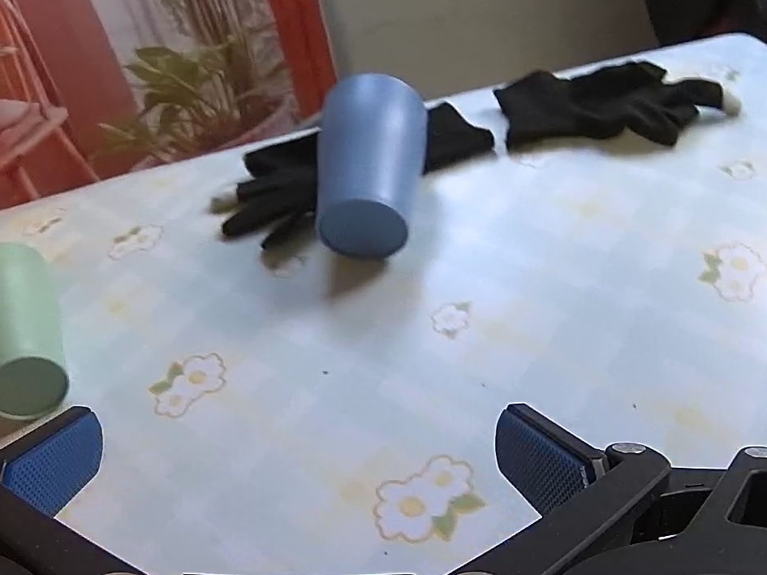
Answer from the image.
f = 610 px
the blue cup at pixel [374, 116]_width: 6.1 centimetres
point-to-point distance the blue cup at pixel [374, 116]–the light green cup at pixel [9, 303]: 24.3 centimetres
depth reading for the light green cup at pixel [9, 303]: 32.9 centimetres
